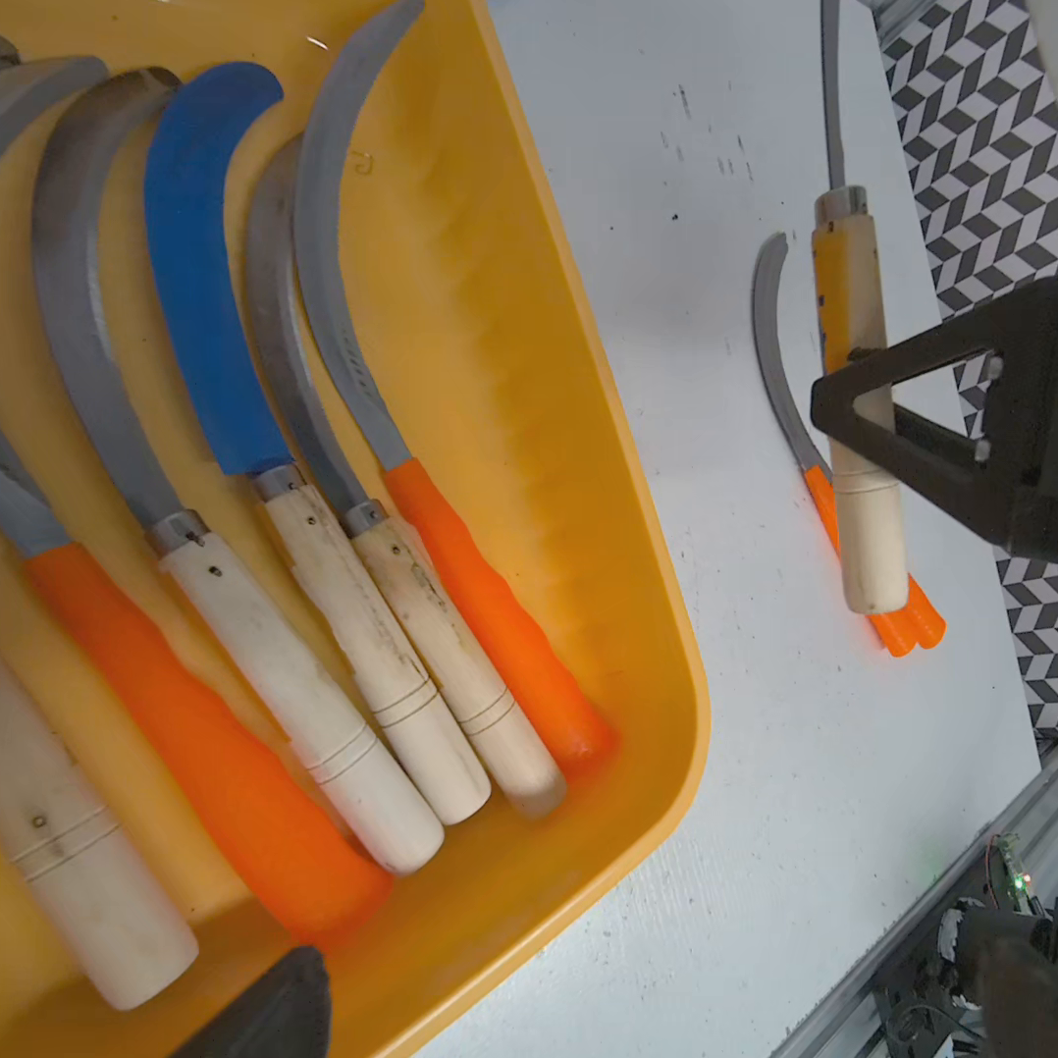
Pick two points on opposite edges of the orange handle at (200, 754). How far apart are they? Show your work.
Actual size ≈ 14.7 cm
Endpoints: (25, 564), (355, 923)
Apparent size = √((355 − 25)² + (923 − 564)²) = 488 px
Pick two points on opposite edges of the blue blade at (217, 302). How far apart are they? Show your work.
Actual size ≈ 13.9 cm
Endpoints: (211, 68), (222, 469)
Apparent size = √((222 − 211)² + (469 − 68)²) = 401 px
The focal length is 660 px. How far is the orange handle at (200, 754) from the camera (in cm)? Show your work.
Depth = focal length × actual size ÷ apparent size = 660 × 14.7 ÷ 488 = 19.9 cm
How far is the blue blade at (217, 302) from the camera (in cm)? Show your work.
Depth = focal length × actual size ÷ apparent size = 660 × 13.9 ÷ 401 = 22.9 cm
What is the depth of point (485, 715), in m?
0.254
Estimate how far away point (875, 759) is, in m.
0.464
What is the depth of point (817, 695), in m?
0.433
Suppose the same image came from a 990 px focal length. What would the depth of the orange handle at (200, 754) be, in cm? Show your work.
Depth = focal length × actual size ÷ apparent size = 990 × 14.7 ÷ 488 = 29.8 cm
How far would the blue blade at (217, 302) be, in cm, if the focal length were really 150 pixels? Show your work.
Depth = focal length × actual size ÷ apparent size = 150 × 13.9 ÷ 401 = 5.2 cm
